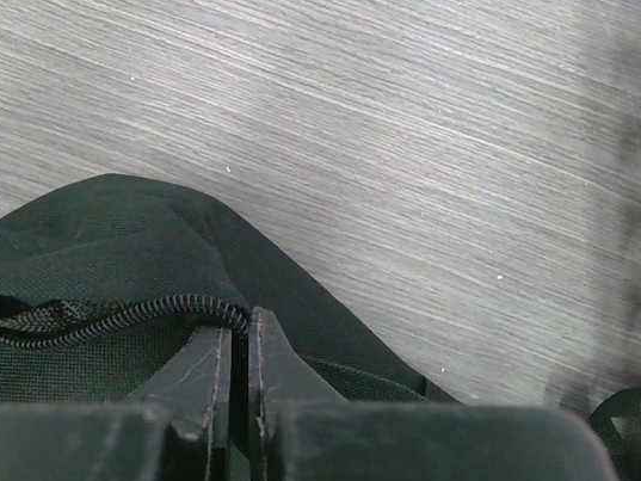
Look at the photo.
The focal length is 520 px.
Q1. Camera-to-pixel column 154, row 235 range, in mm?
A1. 160 mm.

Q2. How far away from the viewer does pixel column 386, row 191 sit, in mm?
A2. 282 mm.

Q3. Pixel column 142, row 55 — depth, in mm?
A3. 265 mm.

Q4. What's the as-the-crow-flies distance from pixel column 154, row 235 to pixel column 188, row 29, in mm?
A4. 157 mm.

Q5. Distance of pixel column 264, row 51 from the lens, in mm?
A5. 277 mm.

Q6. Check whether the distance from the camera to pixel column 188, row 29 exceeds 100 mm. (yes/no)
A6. Yes.

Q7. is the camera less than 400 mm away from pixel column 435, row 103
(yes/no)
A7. Yes.

